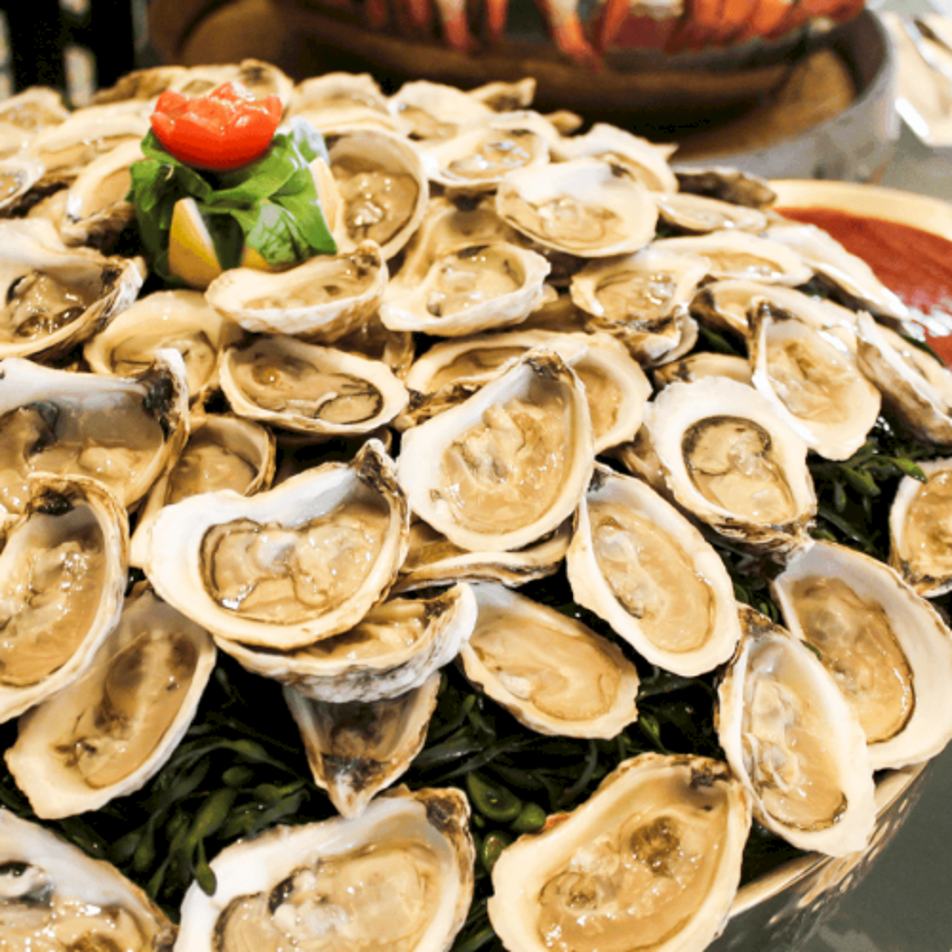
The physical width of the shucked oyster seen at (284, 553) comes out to 5.1 cm.
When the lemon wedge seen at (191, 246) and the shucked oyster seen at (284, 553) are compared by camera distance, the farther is the lemon wedge.
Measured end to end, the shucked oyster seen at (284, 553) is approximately 8.6 cm.
